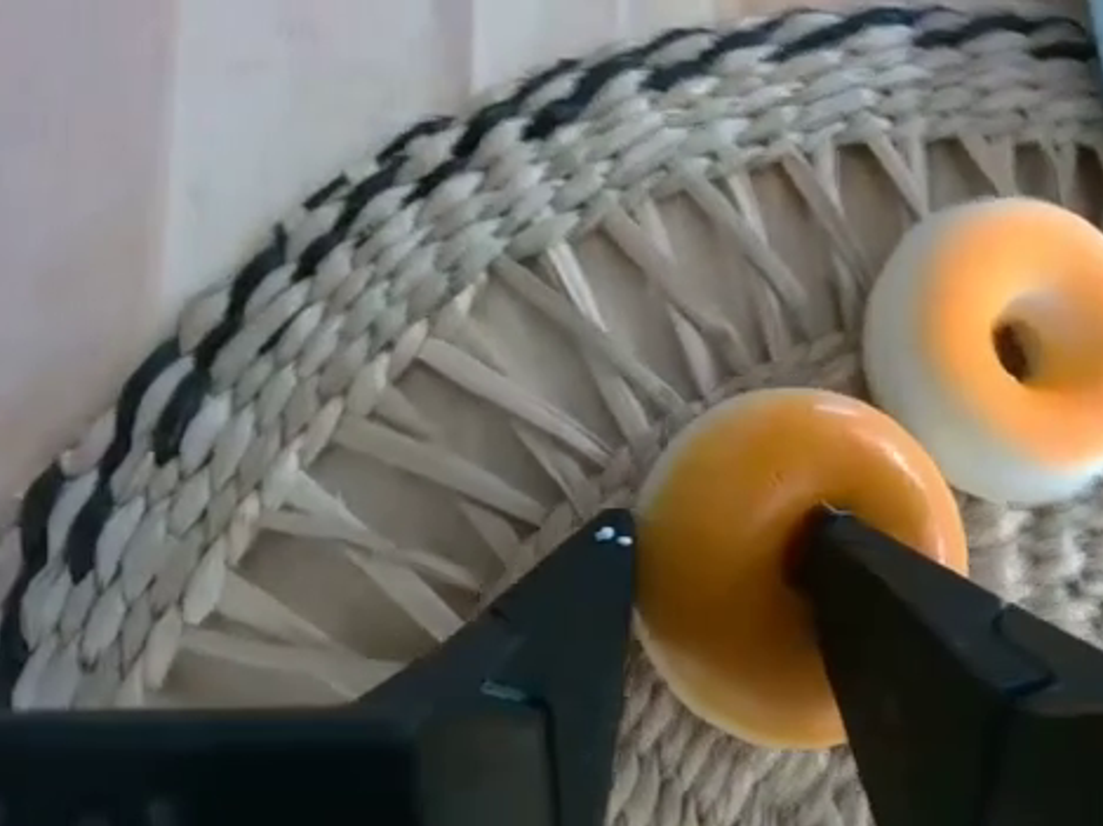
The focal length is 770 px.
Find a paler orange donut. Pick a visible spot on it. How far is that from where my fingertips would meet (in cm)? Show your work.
Where the fingertips would meet: at (735, 549), depth ≈ 10.9 cm
Paler orange donut: at (786, 450), depth ≈ 9.8 cm
Ahead = object depth - fingertip depth = 9.8 - 10.9 = -1.1 cm
Right of the fingertips ≈ 0.5 cm
Down from the fingertips ≈ -1.4 cm
Distance = sqrt(ahead^2 + right^2 + down^2) = sqrt((-1.1)^2 + 0.5^2 + (-1.4)^2) = 1.8 cm
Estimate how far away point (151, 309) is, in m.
0.108
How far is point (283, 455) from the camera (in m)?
0.108
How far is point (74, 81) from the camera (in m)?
0.110
